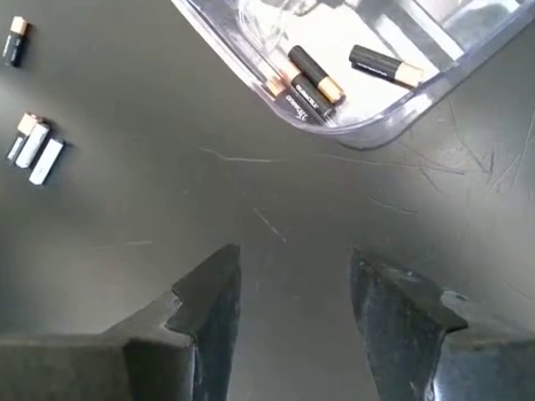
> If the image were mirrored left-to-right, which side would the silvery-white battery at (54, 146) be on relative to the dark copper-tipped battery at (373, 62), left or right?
right
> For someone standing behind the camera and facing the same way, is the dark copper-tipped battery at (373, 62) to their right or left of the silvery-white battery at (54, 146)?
right
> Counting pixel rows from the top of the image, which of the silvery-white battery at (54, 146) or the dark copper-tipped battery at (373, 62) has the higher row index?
the silvery-white battery
